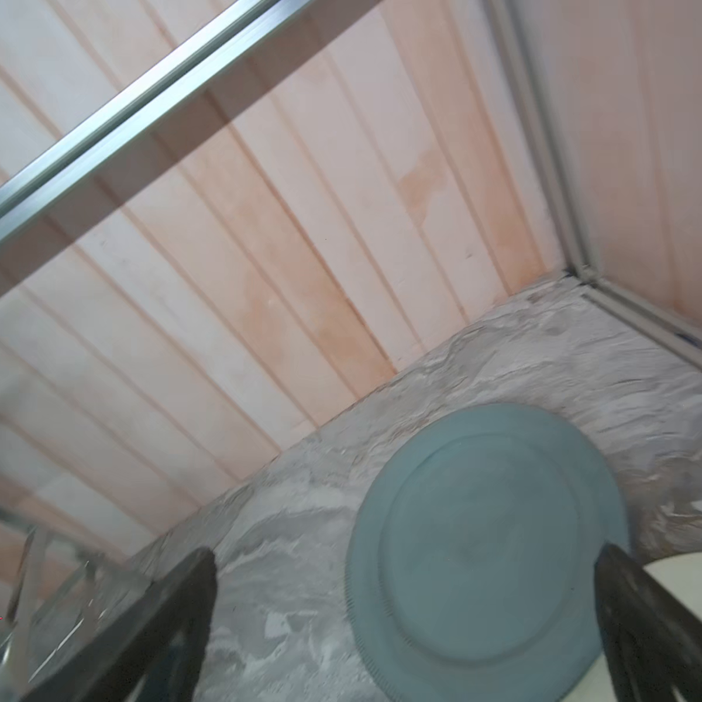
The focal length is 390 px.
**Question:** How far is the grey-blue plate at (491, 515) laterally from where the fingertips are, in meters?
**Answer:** 0.07 meters to the right or so.

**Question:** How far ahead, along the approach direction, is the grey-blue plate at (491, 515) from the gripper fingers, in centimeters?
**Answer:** 16 centimeters more.

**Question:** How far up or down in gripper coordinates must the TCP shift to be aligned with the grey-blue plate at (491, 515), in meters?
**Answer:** You'd move 0.17 meters down.

